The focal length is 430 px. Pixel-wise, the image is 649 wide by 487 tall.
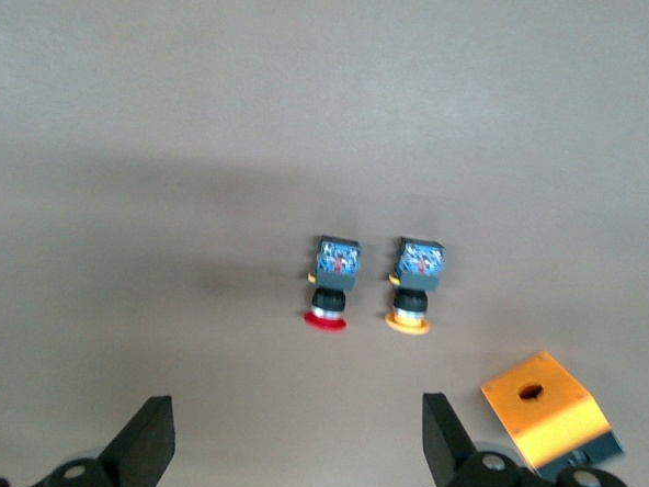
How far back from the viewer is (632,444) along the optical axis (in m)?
0.419

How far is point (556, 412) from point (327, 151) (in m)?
0.277

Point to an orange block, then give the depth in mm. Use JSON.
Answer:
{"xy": [548, 409], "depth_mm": 338}

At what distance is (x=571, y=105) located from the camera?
1.107 feet

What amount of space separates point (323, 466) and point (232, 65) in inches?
15.11

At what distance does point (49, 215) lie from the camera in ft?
1.180

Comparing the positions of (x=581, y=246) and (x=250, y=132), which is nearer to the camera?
(x=250, y=132)

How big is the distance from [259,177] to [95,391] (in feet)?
0.857

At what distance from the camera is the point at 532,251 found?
368 mm

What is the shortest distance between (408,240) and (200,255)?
179 mm

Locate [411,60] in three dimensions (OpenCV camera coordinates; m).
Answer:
(0.068, -0.142, 0.329)

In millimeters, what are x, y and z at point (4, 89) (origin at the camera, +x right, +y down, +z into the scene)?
(-252, -122, 334)

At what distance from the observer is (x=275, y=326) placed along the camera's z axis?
38.7 centimetres

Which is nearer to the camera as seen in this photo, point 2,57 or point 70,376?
point 2,57

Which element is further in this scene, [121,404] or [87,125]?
[121,404]

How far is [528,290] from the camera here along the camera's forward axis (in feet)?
1.238

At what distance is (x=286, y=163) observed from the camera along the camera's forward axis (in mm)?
350

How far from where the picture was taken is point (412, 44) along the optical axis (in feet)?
1.069
